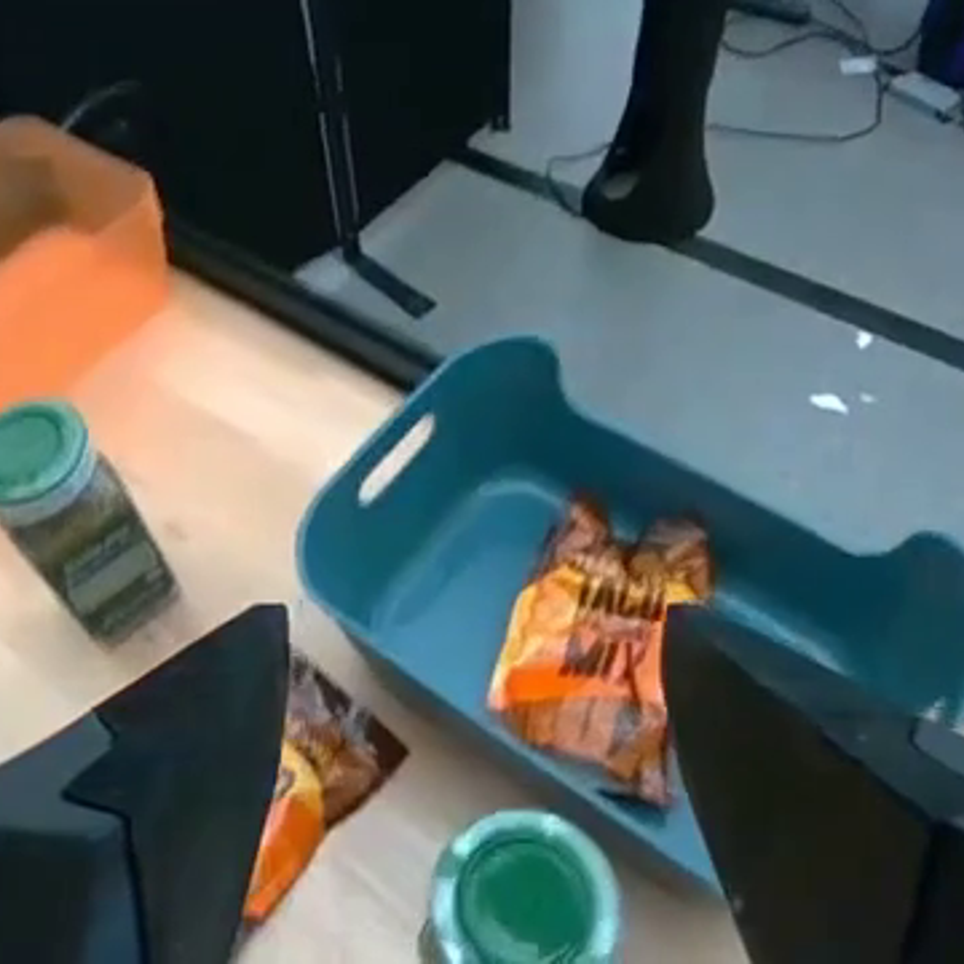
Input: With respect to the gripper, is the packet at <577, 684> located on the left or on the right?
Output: Right.
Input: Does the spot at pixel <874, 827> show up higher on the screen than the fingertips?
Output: No.
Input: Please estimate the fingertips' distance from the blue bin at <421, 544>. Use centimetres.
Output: 26.2 cm.
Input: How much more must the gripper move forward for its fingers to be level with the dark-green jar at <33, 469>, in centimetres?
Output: 17.6 cm.
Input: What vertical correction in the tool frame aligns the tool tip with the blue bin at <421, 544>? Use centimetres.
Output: 9.9 cm down.
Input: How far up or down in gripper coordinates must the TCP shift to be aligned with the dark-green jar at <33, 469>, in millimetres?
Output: 41 mm down.
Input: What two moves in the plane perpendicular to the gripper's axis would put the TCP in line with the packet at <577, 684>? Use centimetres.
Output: 5.7 cm right / 12.7 cm down.
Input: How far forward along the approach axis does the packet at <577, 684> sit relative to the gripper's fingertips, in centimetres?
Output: 18.0 cm.
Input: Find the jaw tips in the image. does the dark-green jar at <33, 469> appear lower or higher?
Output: Higher.
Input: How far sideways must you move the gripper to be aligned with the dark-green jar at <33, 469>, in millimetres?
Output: 132 mm left.
